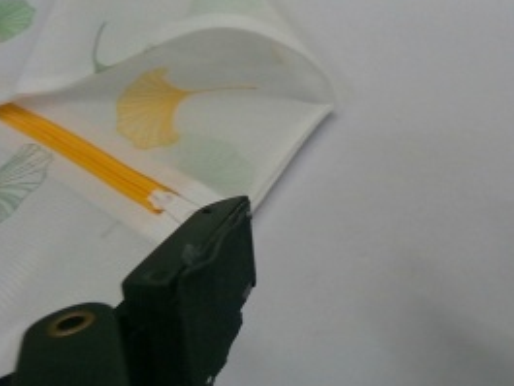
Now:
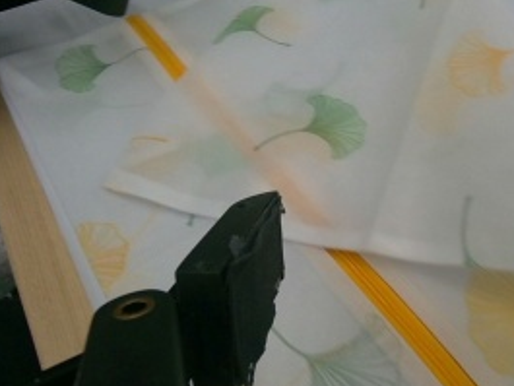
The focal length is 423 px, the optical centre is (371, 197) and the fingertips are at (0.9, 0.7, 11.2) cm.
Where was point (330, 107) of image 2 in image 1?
[0, 6]
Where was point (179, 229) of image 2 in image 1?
out of view
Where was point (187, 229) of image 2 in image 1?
out of view
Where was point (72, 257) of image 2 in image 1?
out of view
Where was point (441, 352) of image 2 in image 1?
[87, 148]
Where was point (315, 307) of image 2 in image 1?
out of view
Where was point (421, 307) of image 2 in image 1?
[74, 124]
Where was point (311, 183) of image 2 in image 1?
out of view
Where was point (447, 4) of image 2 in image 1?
out of view
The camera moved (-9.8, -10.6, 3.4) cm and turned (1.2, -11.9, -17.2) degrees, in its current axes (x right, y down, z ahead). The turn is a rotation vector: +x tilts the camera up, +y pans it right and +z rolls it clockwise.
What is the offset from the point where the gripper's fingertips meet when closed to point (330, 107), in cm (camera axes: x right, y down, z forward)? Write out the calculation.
Match in image 1: (0, 6)
Lens distortion: small
Corrected for the turn = (0, 6) rotated by (-1.2, 11.9, 17.2) degrees = (193, -36)
Shift in y = -36 - 107 = -143 px
Pixels from centre = -36 - 197 = -233 px
Depth = (focal length * move down - pixels from centre * move ahead) / shift = (423 * (-10.6) - (-233) * 3.4) / (-143) = (-4483.8 - (-792.2)) / (-143) = -3691.6 / (-143) = 25.8 cm
Right of the camera = (x - centre x) * depth / focal length = (330 - 371) * 25.8 / 423 = -2.5 cm
Down from the camera = (y - centre y) * depth / focal length = (107 - 197) * 25.8 / 423 = -5.5 cm
From the fingertips = (right, down, depth) - fingertips = (-2.5, -5.5, 25.8) - (0.9, 0.7, 11.2) = (-3.4, -6.2, 14.6) cm
Between the fingers? no
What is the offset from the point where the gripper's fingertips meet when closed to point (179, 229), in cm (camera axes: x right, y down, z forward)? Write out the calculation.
Match in image 1: out of view, so can't triangulate
Depth by eye: about 20.6 cm
Right of the camera = (x - centre x) * depth / focal length = (179 - 371) * 20.6 / 423 = -9.4 cm
Down from the camera = (y - centre y) * depth / focal length = (229 - 197) * 20.6 / 423 = 1.6 cm
From the fingertips = (right, down, depth) - fingertips = (-9.4, 1.6, 20.6) - (0.9, 0.7, 11.2) = (-10.3, 0.9, 9.4) cm
Between the fingers? no
